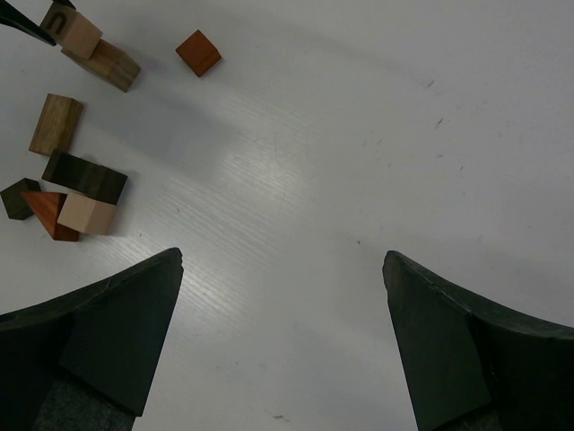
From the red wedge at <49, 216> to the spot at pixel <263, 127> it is 8 inches.
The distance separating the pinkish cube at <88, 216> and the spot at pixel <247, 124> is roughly 6 inches.
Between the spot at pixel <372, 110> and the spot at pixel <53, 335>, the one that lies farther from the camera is the spot at pixel <372, 110>.
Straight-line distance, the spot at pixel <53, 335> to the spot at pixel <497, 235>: 12 inches.
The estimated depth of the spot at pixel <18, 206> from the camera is 13 inches.
